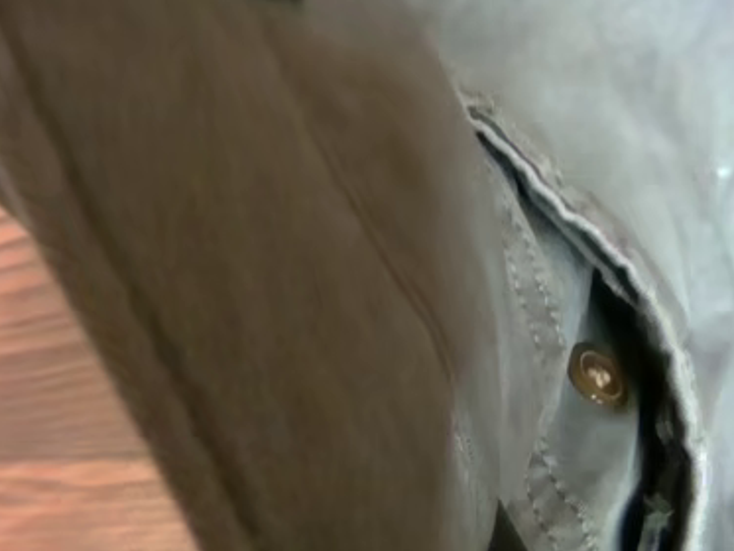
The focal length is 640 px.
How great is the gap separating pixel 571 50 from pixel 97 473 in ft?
0.731

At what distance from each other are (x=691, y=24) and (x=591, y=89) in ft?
0.130

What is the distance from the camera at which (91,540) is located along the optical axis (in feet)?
0.819

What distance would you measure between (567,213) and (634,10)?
0.072 m

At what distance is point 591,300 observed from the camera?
8.25 inches

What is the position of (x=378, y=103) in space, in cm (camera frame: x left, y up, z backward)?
(-0.4, 4.7, -17.5)

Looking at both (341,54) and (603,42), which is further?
(603,42)

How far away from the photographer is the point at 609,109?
0.678 feet

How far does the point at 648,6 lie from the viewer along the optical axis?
0.201m

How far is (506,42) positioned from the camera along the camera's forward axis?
0.202m

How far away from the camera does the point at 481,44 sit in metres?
0.201

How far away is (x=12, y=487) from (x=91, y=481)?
2.8 centimetres

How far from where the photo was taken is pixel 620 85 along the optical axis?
0.206m

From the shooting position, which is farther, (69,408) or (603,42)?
(69,408)

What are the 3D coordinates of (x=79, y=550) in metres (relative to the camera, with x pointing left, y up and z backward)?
(0.107, -0.104, -0.251)

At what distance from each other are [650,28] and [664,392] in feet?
0.407

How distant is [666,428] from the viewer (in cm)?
21.4

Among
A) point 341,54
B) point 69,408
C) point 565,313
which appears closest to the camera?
point 341,54

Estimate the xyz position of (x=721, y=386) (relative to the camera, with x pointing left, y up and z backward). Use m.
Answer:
(-0.129, -0.041, -0.218)

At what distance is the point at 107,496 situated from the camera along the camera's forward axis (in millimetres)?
245

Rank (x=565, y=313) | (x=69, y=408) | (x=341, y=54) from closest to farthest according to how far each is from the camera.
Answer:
(x=341, y=54), (x=565, y=313), (x=69, y=408)

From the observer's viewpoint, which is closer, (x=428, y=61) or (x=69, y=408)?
(x=428, y=61)

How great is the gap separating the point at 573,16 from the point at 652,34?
2.7cm
